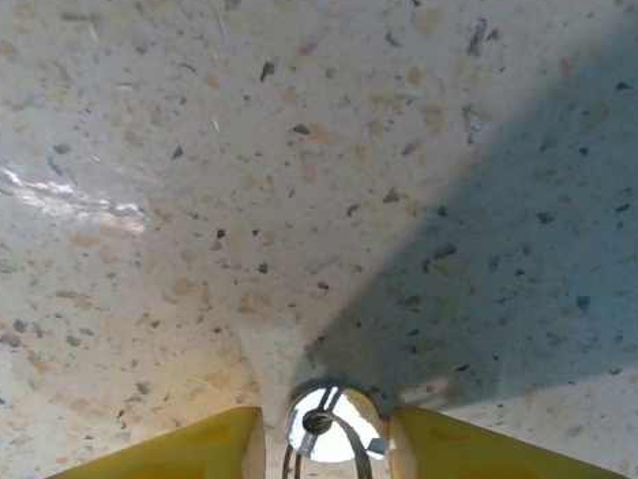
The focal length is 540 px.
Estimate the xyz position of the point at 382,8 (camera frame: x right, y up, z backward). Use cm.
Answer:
(0.8, 2.9, -6.7)

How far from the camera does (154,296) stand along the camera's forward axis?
0.277 ft

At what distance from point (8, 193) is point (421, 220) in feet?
0.20

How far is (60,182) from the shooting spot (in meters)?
0.08

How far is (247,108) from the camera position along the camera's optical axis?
72 mm

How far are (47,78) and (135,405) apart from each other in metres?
0.06

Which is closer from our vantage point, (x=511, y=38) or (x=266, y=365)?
(x=511, y=38)

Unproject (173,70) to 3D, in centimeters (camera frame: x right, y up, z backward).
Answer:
(-1.9, 2.2, -7.0)

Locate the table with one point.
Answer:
[292,108]

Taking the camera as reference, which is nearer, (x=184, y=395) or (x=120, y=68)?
(x=120, y=68)

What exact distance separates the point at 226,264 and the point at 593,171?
0.185 feet

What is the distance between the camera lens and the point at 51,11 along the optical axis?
66 millimetres

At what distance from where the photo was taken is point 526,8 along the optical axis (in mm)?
68

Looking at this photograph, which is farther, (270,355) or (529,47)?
(270,355)

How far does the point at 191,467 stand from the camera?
0.07 metres

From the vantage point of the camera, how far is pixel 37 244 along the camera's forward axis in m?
0.08

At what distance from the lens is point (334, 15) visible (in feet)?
0.22

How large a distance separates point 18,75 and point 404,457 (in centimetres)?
7.6
